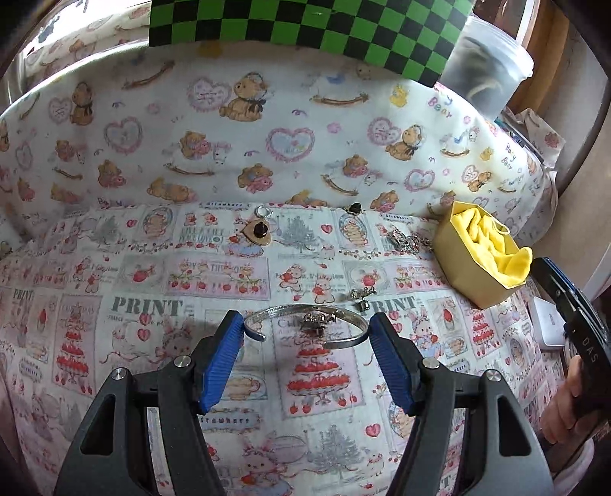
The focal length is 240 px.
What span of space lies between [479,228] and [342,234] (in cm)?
17.9

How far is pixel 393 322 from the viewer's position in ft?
0.534

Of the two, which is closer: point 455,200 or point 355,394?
point 355,394

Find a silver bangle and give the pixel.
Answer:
(305, 315)

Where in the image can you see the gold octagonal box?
[473,263]

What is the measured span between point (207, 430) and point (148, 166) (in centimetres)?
18.7

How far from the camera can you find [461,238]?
0.184 meters

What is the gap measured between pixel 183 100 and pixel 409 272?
0.737 feet

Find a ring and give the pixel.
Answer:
[263, 211]

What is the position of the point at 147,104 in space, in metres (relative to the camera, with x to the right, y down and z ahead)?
(-0.105, -0.100, 0.106)

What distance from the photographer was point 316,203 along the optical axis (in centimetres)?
21.7

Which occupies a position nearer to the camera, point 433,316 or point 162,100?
point 162,100

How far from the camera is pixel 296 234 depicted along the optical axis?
0.192 meters

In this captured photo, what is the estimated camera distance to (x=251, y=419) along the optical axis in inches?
4.14

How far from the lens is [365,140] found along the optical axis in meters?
0.166

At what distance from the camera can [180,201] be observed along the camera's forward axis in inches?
7.22

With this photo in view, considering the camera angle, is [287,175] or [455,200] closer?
[287,175]

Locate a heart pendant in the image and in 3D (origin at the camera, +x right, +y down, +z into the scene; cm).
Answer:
(258, 230), at (-3.6, -1.9, 18.2)

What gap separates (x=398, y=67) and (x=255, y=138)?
0.361 ft

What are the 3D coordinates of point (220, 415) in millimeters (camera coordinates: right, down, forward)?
(-46, 89, 102)

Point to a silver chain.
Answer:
(407, 240)

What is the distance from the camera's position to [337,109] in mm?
141

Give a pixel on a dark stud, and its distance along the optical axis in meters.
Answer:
(355, 208), 0.219 meters
